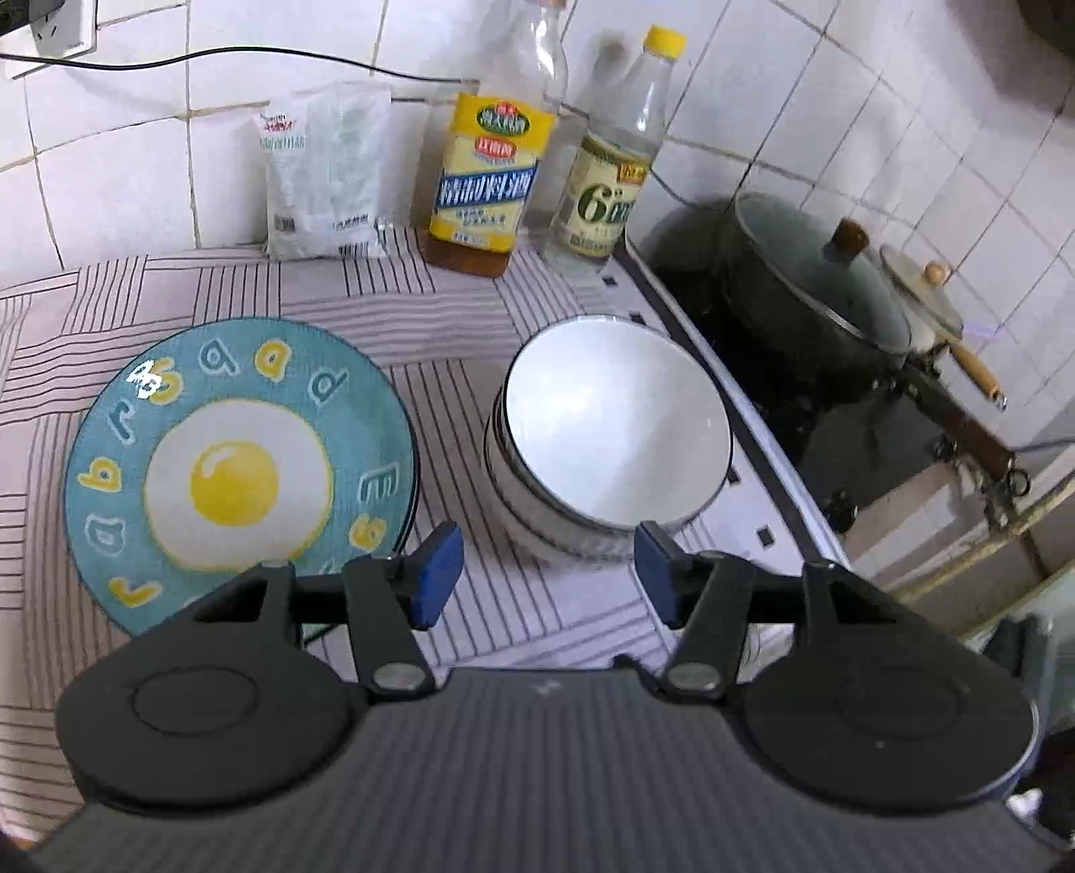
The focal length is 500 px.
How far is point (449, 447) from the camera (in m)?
0.31
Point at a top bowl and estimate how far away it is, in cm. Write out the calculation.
Pixel: (613, 420)
Opposite edges: (514, 359), (719, 487)
Size in the image = √((719 - 514)² + (487 - 359)²) = 242 px
Real size ≈ 11.8 cm
Depth = focal length × real size / size in the image = 500 × 11.8 / 242 = 24.4 cm
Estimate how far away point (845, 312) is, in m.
0.40
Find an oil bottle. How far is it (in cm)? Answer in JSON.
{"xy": [502, 125], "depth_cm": 31.8}
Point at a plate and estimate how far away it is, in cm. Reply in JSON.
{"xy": [255, 440], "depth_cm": 24.8}
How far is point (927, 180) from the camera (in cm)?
67.4
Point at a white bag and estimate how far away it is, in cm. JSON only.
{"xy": [322, 140], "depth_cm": 30.6}
